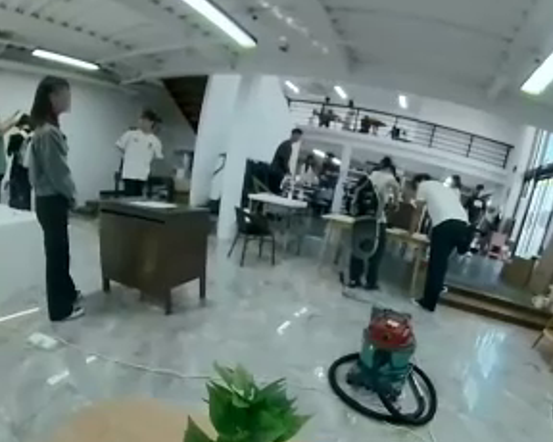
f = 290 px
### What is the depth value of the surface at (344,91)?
about 5.65m

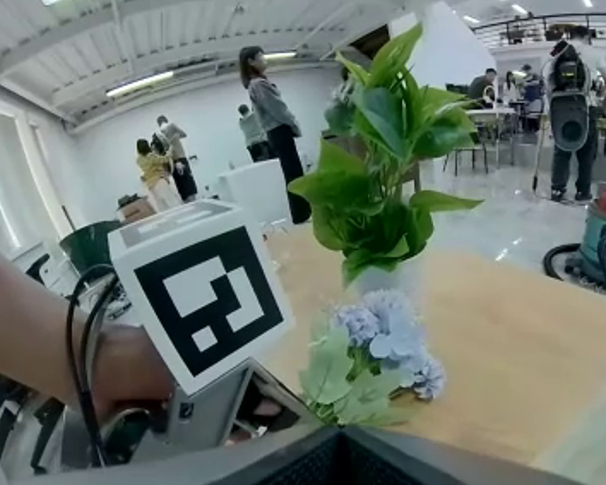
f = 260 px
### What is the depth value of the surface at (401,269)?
about 0.28m

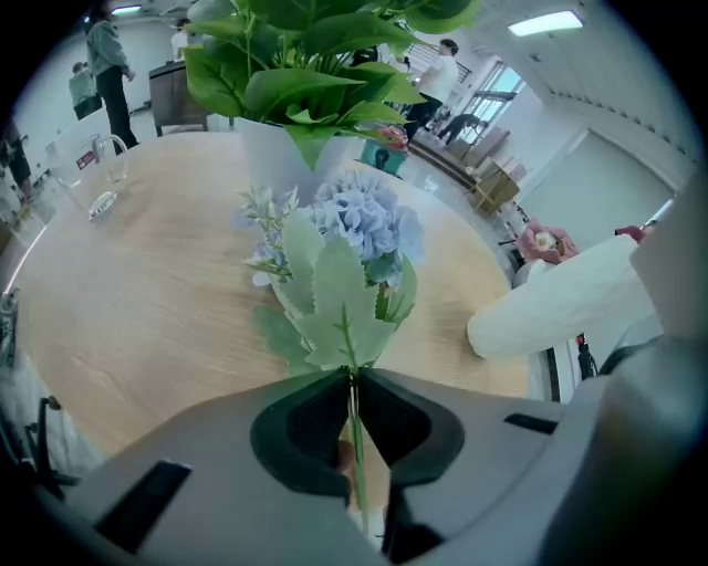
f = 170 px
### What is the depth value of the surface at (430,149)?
about 2.44m

